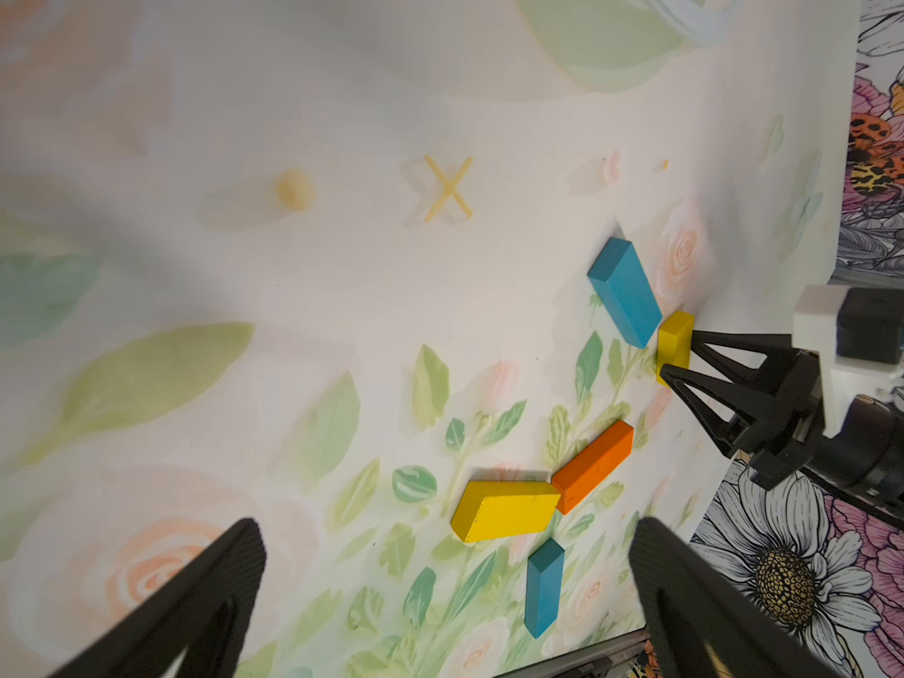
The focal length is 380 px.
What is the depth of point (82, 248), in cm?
9.9
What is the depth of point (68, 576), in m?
0.121
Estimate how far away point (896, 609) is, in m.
0.557
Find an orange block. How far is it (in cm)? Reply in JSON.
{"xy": [587, 469], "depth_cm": 29.0}
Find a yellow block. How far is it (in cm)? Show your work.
Position in the image: (500, 510)
Edge pixels: (505, 481), (505, 536)
Apparent size = 536 - 481 = 55 px
True size ~ 3.6 cm
Distance = focal length * true size / apparent size = 380 * 3.6 / 55 = 24.9 cm
